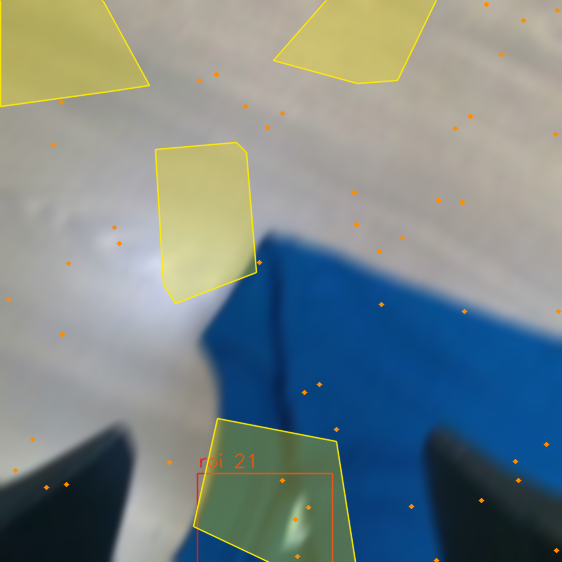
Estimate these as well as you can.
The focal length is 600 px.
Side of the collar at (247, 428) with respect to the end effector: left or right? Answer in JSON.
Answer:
{"estimate": "left"}
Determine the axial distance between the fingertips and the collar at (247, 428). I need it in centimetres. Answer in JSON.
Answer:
{"estimate_cm": 6.2}
